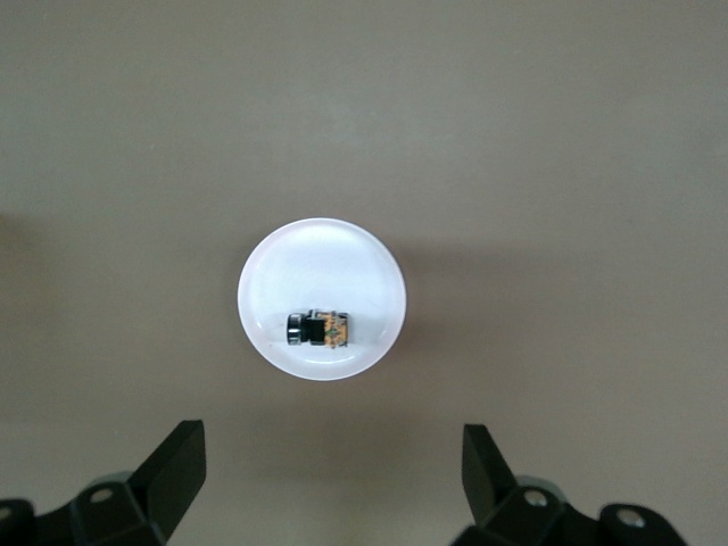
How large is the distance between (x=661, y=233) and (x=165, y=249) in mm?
552

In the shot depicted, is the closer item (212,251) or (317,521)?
(212,251)

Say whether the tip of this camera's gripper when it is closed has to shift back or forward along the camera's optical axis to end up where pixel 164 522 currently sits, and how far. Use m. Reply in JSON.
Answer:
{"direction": "back", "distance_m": 0.044}

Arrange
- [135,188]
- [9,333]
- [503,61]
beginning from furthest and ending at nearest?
[9,333]
[135,188]
[503,61]

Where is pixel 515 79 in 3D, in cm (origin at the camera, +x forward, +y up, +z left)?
(45.2, 20.2, -15.4)

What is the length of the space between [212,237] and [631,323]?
0.49 m

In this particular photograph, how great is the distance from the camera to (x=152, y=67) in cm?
45.5

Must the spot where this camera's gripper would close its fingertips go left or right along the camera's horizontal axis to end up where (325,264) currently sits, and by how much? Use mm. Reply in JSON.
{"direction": "left", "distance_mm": 35}

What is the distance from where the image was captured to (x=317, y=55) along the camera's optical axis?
0.45 meters

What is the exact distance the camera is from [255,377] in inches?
20.60

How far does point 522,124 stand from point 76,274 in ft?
1.72

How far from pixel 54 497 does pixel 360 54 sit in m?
0.66

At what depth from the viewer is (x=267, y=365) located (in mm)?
520

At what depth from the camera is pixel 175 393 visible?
0.53 metres

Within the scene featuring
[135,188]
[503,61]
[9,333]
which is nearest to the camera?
[503,61]

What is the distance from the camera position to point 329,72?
1.488 ft

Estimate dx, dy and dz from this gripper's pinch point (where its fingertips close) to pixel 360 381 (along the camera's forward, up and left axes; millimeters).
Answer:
(359, -67, -3)

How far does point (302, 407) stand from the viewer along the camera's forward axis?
1.739 ft

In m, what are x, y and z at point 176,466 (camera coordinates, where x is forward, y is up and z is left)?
(0.128, -0.056, 0.056)

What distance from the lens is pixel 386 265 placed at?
1.580 feet

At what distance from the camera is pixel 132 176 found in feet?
1.57

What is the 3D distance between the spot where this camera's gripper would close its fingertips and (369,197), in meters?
0.35

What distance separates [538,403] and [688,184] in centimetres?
29.3

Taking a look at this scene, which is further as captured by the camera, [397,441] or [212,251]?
[397,441]

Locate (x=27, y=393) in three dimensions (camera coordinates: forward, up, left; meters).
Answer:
(0.532, -0.144, 0.414)

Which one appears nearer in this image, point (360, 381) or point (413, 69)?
point (413, 69)

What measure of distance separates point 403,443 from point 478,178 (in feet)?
1.07
